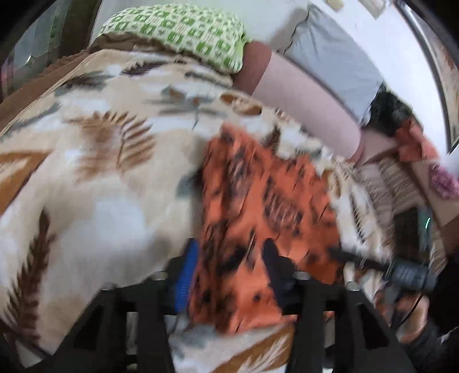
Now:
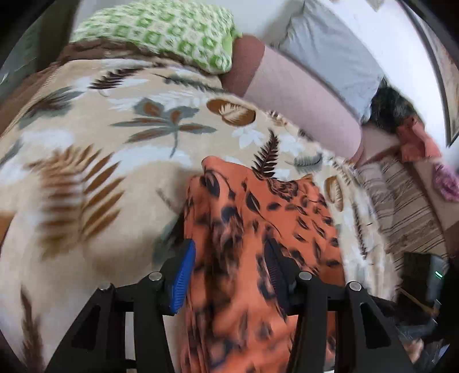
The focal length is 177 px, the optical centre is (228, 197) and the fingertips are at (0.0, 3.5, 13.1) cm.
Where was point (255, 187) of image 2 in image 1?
[262, 152]
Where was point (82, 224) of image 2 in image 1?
[118, 161]
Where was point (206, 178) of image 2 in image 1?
[223, 137]
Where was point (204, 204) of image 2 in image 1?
[221, 153]
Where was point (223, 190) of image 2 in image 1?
[237, 143]
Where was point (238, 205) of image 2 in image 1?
[248, 157]
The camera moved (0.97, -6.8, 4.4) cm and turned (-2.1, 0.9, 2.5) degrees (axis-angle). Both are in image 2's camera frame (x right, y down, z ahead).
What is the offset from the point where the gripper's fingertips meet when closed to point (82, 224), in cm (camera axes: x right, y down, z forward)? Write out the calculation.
In image 1: (118, 161)
Lens distortion: too large to triangulate
Depth: about 12.2 cm
Right of the camera: about -13.8 cm
Down from the camera: about 2.6 cm
From the fingertips = (right, down, depth) - fingertips = (-13.8, 2.6, 12.2) - (0.0, 3.5, 13.1) = (-13.8, -0.9, -0.9) cm
Between the fingers? no
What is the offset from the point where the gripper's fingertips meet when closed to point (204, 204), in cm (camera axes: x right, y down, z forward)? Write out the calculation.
In image 1: (221, 153)
Lens distortion: small
Without the rotation = (221, 153) rotated by (2.1, -0.9, -2.5) degrees = (216, 146)
Parallax in y = 146 - 204 = -58 px
Pixels from centre = 146 - 197 = -51 px
Depth = (focal length * move down - pixels from centre * move ahead) / parallax = (177 * (-6.8) - (-51) * 4.4) / (-58) = (-1203.6 - (-224.4)) / (-58) = -979.2 / (-58) = 16.9 cm
Right of the camera = (x - centre x) * depth / focal length = (204 - 228) * 16.9 / 177 = -2.3 cm
Down from the camera = (y - centre y) * depth / focal length = (204 - 197) * 16.9 / 177 = 0.7 cm
From the fingertips = (right, down, depth) - fingertips = (-2.3, 0.7, 16.9) - (0.0, 3.5, 13.1) = (-2.3, -2.8, 3.8) cm
Between the fingers? no
